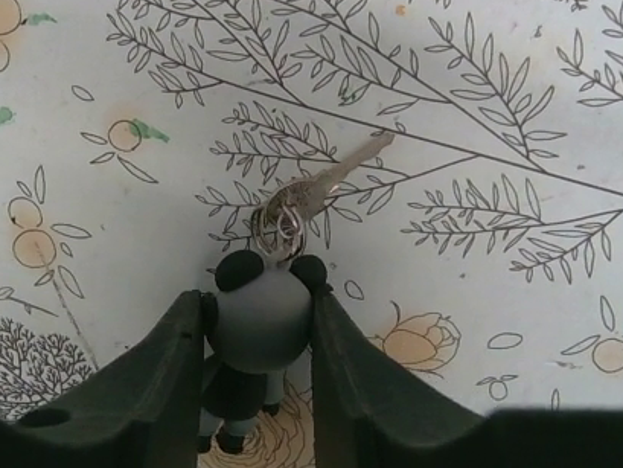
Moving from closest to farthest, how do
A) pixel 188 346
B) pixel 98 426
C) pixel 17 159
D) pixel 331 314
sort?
pixel 98 426 < pixel 188 346 < pixel 331 314 < pixel 17 159

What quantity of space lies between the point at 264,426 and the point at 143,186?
7.4 centimetres

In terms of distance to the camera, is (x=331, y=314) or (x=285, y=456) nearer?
(x=331, y=314)

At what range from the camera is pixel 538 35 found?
0.13m

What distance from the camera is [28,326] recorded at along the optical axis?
0.17 meters

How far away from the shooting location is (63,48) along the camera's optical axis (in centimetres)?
14.1

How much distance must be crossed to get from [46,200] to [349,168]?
0.08 m

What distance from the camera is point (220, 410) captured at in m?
0.14

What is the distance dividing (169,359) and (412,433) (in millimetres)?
46

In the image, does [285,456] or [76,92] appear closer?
[76,92]

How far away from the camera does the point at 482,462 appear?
3.8cm

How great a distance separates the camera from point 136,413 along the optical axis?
74 mm

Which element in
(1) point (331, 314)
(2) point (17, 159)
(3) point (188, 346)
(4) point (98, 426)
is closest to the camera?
(4) point (98, 426)

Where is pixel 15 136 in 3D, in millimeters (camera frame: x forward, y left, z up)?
(149, 76, 25)

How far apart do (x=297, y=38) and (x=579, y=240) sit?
0.265 ft

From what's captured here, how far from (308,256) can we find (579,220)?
6.4cm

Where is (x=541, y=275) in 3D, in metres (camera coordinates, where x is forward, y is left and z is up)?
(0.148, -0.055, -0.010)

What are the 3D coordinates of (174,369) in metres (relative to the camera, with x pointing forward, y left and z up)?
(0.094, 0.022, -0.022)

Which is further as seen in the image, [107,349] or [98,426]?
[107,349]

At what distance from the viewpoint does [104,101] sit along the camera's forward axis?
0.14 m

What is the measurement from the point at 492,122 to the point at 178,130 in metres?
0.07

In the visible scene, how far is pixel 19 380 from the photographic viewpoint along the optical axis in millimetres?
170

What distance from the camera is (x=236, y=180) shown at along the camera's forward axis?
14.7cm
